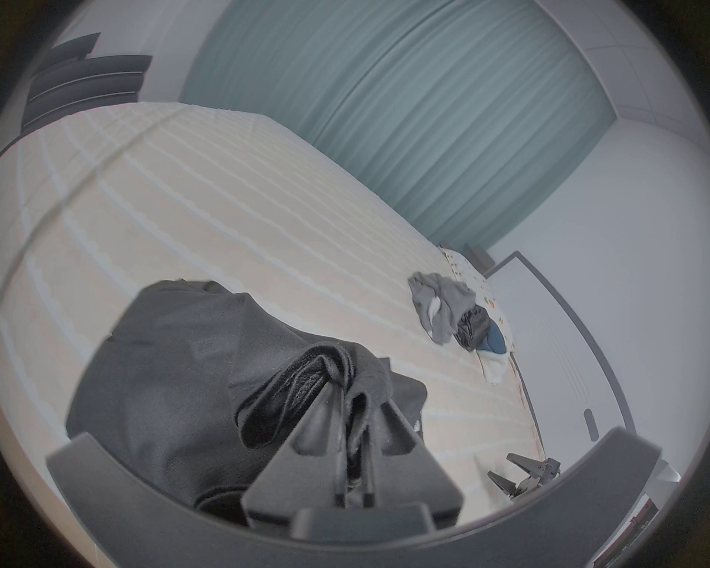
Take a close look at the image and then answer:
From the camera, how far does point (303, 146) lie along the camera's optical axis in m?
0.872

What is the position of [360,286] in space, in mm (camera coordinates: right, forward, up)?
(11, 378, -4)

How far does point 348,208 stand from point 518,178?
1.539m

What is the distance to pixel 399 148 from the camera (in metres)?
1.180

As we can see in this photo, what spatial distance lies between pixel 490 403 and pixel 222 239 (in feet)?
2.409

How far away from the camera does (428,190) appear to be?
1.333m

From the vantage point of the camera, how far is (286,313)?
23.7 centimetres

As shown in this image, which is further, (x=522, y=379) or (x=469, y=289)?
(x=522, y=379)

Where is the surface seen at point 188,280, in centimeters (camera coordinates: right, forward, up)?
(-18.5, 17.3, 0.5)

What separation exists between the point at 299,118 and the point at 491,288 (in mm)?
1894

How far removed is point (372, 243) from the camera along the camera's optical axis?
1.843ft

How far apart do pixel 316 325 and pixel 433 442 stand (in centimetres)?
26.7

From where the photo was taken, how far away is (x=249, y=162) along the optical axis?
41.1 centimetres

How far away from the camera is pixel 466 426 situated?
308 millimetres

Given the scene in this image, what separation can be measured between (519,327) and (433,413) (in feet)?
3.492

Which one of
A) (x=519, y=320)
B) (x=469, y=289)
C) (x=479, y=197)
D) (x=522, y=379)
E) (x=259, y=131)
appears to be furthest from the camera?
(x=479, y=197)

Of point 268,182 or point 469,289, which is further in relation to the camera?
point 469,289

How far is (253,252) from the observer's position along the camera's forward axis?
0.259m

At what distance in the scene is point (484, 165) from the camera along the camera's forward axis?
1133 mm

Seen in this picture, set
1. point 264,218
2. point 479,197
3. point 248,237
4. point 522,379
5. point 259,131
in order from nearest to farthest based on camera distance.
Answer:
point 248,237 → point 264,218 → point 259,131 → point 522,379 → point 479,197

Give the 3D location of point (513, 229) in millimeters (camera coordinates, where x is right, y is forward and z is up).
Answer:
(1398, 1355, 487)

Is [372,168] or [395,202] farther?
[395,202]

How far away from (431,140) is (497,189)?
657 mm
